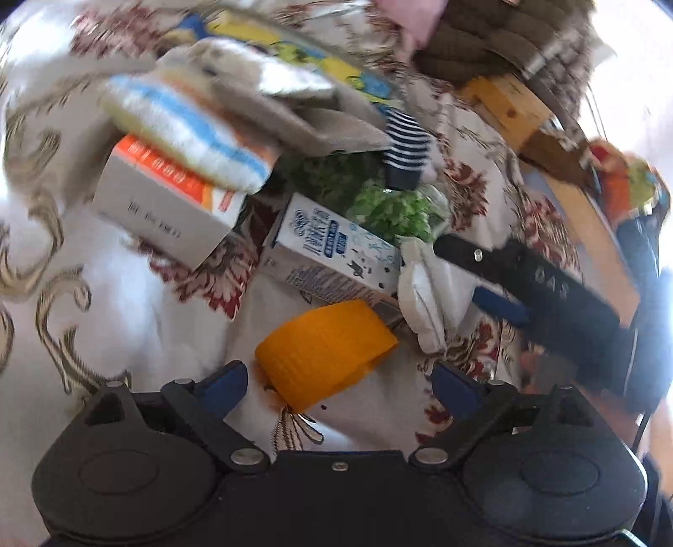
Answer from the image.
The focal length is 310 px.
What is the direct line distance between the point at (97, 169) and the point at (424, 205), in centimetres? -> 26.5 centimetres
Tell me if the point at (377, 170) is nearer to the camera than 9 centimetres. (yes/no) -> No
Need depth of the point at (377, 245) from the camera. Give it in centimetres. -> 23.7 centimetres
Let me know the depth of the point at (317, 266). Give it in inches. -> 7.9 inches
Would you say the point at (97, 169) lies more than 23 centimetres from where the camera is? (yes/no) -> No
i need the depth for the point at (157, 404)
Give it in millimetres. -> 78 millimetres
